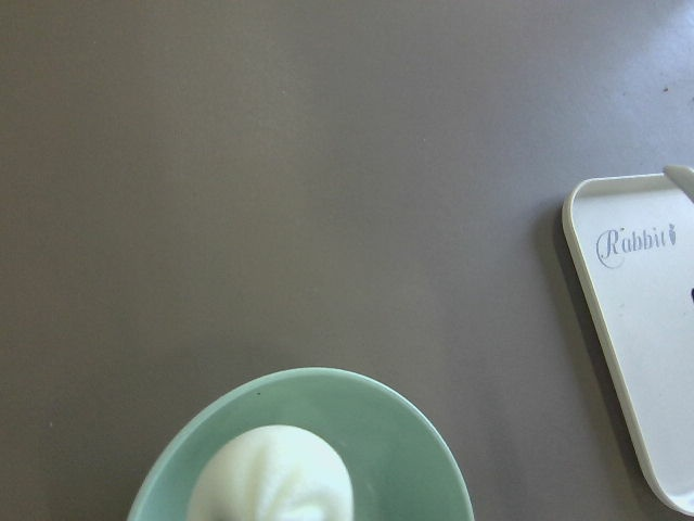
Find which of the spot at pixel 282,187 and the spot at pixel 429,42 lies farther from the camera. the spot at pixel 429,42
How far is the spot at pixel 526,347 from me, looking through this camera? 12.1 inches
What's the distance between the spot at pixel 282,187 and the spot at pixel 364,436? 5.5 inches
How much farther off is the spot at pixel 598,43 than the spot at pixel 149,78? 5.9 inches
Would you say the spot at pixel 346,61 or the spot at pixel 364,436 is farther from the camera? the spot at pixel 346,61
